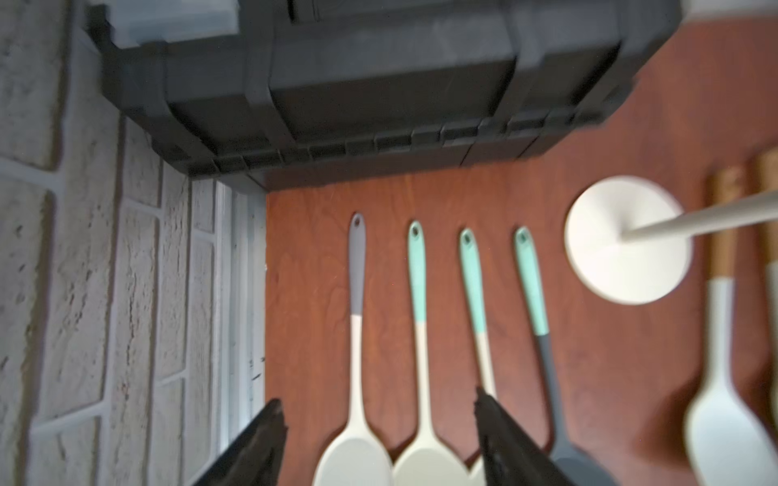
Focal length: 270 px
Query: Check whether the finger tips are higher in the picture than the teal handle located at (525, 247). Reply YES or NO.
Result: NO.
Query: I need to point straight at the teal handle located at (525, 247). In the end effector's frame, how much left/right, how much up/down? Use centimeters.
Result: 17.1 centimetres to the right and 5.6 centimetres down.
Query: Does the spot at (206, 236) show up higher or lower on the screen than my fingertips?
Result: Higher.
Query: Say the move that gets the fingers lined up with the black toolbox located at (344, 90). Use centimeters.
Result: 2.7 centimetres to the left and 9.6 centimetres up.
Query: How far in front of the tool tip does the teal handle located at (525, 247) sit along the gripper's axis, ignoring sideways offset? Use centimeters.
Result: 23.1 centimetres.
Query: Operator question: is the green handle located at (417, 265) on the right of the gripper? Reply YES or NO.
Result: YES.
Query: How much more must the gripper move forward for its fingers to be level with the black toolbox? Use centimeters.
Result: 15.9 centimetres.
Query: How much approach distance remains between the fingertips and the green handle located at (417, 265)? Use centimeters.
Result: 22.4 centimetres.
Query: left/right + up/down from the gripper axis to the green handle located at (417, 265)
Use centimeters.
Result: 4.2 centimetres to the right and 7.6 centimetres down.
